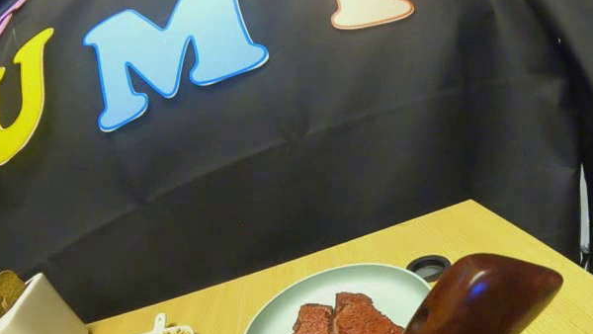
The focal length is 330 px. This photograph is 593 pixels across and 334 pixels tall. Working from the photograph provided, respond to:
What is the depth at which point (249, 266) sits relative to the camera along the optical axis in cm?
56.2

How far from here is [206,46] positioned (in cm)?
53.4

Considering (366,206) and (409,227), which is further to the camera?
(366,206)

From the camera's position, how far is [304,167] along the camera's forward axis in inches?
21.66

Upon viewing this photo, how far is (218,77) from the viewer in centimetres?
54.0

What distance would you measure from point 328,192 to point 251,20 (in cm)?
39.6

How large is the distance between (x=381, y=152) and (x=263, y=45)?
1.012 feet

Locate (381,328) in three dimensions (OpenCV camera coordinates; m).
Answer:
(0.064, 0.148, 0.220)

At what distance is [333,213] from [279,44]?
0.362m

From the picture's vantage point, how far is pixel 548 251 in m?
0.260

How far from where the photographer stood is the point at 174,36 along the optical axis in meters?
0.527

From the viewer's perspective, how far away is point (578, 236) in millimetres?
481

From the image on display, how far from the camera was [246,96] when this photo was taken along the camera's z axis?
0.543 metres

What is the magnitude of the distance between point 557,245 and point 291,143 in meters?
0.600

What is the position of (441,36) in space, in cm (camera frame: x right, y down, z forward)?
(25.0, -30.4, 52.6)

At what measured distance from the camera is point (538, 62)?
46.5 centimetres

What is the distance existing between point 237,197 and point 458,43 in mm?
520

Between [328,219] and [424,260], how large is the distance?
0.239 m

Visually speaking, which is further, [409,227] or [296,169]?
[296,169]

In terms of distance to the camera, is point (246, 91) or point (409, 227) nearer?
point (409, 227)

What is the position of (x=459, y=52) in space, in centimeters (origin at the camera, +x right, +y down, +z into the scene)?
(28.5, -26.7, 52.1)
